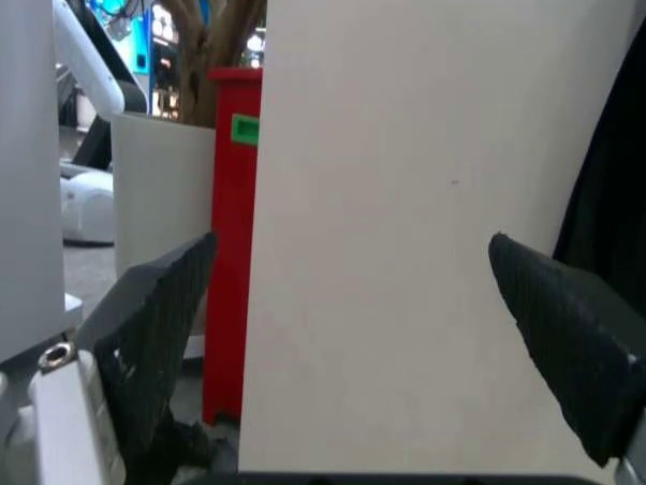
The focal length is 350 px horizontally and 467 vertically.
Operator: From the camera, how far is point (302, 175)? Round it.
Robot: About 20 in
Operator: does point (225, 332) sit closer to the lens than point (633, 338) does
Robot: Nope
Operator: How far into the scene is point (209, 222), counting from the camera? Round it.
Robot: About 32 in
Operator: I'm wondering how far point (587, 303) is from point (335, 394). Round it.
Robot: About 19 in
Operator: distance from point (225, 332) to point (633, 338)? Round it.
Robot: About 28 in
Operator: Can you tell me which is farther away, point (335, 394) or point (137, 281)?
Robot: Point (335, 394)
